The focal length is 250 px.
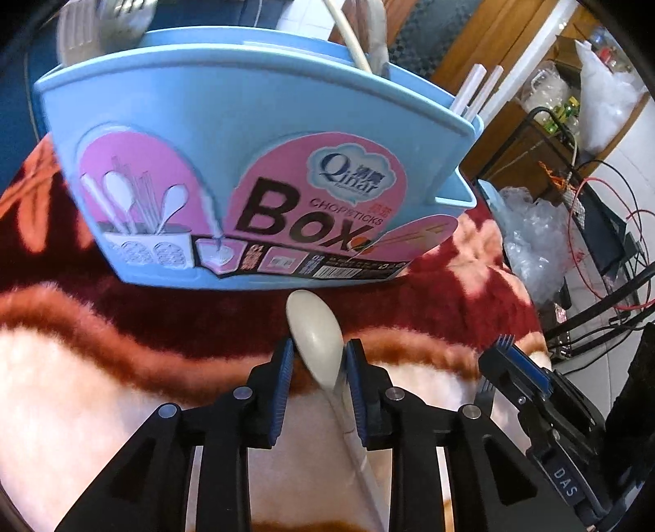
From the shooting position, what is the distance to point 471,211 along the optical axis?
253 mm

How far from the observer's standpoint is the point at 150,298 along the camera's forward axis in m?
0.11

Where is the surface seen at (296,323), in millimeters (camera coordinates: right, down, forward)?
(-13, 21, 120)

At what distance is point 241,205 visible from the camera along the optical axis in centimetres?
7.8

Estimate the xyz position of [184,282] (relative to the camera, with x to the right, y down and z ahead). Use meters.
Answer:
(-0.069, 0.001, 0.114)

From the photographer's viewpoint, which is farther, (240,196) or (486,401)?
(486,401)

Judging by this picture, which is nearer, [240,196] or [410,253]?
[240,196]

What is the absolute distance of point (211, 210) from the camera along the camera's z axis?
0.08 meters

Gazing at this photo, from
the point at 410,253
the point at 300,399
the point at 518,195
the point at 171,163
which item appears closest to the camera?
the point at 171,163

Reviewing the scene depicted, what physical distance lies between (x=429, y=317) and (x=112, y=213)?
0.18 m

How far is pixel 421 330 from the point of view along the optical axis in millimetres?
152

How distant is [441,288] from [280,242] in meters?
0.13

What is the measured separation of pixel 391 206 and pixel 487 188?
1.782 feet

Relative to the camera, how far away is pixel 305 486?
0.09m

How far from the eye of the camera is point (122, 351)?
9.1cm

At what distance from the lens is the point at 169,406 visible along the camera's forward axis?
64 millimetres

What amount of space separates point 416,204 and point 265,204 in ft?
0.19
